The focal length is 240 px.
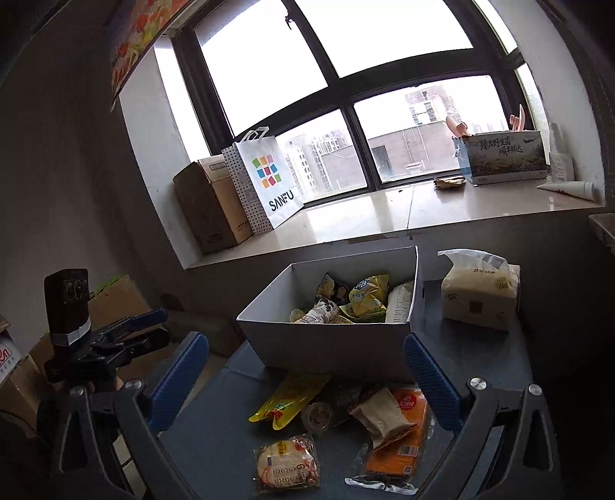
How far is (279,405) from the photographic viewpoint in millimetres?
302

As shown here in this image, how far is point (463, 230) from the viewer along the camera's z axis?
39.2 cm

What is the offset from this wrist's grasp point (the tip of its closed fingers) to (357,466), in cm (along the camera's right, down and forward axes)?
(6.4, 20.2, 7.1)

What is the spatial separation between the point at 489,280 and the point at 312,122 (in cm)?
100.6

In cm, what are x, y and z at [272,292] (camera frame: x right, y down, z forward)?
(-6.4, 5.5, 48.7)

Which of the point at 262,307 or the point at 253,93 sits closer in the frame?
the point at 262,307

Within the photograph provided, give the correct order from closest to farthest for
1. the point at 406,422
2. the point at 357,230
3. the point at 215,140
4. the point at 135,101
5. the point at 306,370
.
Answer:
the point at 406,422 → the point at 306,370 → the point at 357,230 → the point at 135,101 → the point at 215,140

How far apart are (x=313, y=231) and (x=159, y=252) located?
0.80m

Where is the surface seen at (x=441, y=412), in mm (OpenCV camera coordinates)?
(51, 54, 63)

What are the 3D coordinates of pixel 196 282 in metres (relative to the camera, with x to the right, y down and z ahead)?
(-0.466, 0.073, 0.959)

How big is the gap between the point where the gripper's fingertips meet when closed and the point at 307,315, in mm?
279

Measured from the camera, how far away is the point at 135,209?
3.088 ft

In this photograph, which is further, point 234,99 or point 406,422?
point 234,99

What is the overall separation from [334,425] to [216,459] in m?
0.19

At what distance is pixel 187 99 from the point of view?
1025 mm

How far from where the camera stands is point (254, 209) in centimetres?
94.9

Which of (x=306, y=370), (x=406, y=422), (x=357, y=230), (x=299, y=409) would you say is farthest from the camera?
(x=357, y=230)

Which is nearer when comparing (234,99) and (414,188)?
(414,188)

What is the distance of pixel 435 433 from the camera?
197mm

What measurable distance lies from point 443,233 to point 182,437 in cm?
64.3

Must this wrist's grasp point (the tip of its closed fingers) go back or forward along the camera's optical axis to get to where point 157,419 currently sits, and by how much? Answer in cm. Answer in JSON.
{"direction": "back", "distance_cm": 7.3}

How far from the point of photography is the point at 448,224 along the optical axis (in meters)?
0.41

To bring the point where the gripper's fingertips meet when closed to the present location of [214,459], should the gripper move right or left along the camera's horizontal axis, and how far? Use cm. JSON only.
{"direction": "left", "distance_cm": 13.8}

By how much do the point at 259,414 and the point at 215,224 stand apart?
800 millimetres

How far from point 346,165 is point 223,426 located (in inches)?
41.93

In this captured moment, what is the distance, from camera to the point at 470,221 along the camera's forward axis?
0.38 metres

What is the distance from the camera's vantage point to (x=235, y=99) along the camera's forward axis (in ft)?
3.44
